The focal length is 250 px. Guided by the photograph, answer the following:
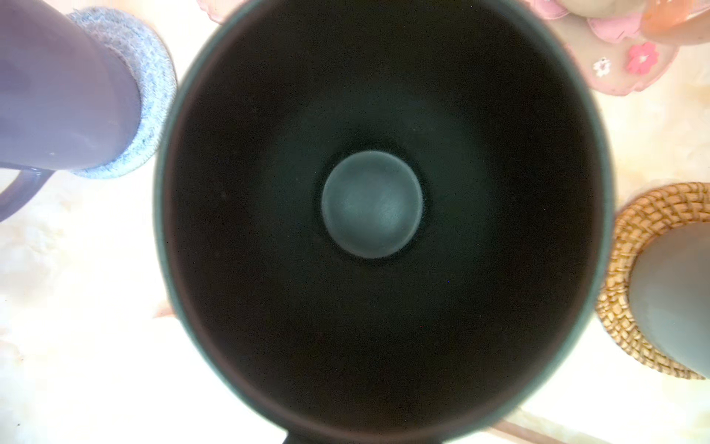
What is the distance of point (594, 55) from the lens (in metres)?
0.15

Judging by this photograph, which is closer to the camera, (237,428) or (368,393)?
(368,393)

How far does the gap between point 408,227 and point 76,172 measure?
231 millimetres

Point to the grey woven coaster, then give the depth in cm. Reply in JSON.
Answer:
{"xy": [150, 96], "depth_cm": 16.8}

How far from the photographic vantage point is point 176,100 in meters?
0.05

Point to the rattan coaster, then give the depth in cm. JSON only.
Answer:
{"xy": [622, 250], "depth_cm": 14.9}

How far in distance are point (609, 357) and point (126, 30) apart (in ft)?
1.21

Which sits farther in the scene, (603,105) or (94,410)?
(94,410)

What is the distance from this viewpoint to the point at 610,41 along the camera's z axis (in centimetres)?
15.1

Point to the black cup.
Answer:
(371, 204)

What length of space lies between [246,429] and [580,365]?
220 mm

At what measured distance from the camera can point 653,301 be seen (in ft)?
0.45

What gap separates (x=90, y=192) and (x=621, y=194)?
13.89 inches

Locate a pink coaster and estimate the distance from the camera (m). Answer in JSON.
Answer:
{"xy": [629, 65], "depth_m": 0.150}

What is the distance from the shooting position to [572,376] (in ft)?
0.51

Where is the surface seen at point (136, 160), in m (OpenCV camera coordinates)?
(-0.151, -0.033, 0.169)

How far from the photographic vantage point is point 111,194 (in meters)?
0.18

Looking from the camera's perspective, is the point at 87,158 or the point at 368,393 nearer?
the point at 368,393

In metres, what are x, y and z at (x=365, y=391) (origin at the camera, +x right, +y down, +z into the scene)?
(0.002, 0.045, 0.067)

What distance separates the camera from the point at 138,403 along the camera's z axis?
0.565 feet

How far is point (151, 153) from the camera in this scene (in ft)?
0.56
